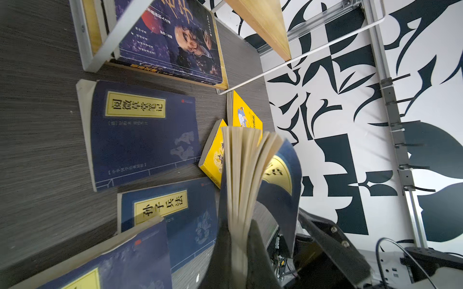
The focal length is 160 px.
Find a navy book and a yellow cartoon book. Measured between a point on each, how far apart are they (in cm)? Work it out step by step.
Navy book: pixel (139, 122), depth: about 24.4 cm
Yellow cartoon book: pixel (211, 160), depth: about 35.4 cm
Gap in the image plane: about 11.4 cm
Depth gap = 35.4 - 24.4 = 11.0 cm
Distance = sqrt(gap in the image plane^2 + depth gap^2) = sqrt(11.4^2 + 11.0^2) = 15.8 cm
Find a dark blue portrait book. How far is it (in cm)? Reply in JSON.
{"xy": [127, 262], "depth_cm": 19.7}
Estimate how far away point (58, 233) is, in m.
0.173
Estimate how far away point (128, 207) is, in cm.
22.1
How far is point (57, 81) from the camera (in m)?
0.191
